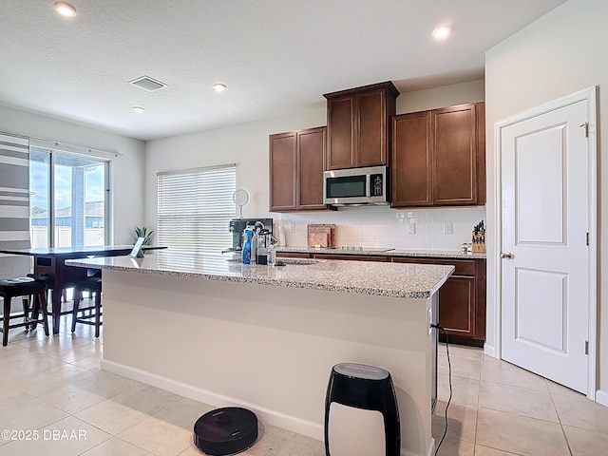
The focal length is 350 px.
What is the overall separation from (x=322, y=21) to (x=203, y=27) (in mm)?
956

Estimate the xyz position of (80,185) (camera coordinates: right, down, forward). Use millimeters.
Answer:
(-3584, -677, 5578)

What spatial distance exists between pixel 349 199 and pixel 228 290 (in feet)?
7.60

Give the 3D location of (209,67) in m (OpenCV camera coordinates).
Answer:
(-0.95, -1.62, 3.52)

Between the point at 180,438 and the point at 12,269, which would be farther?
the point at 12,269

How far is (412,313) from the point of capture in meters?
1.62

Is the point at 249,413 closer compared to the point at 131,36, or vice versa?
the point at 249,413

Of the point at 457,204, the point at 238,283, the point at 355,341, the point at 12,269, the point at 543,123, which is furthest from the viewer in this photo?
the point at 12,269

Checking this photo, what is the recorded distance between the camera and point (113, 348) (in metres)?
2.79

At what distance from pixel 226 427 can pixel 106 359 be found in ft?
5.05

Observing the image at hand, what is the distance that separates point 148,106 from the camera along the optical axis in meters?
4.64

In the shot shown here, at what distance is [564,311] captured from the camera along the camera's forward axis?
2.60 metres

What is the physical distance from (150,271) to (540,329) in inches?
116

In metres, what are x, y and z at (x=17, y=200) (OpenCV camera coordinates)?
(-3.79, -0.36, 4.60)

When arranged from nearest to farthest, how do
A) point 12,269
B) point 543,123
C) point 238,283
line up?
1. point 238,283
2. point 543,123
3. point 12,269

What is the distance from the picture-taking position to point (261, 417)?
6.73 feet

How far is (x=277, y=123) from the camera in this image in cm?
514

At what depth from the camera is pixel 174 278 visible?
244cm

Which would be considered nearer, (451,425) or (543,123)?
(451,425)

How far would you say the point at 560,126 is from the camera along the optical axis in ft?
8.58

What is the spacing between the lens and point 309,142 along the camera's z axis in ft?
14.8

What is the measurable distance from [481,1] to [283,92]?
227 cm

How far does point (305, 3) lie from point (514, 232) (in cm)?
250
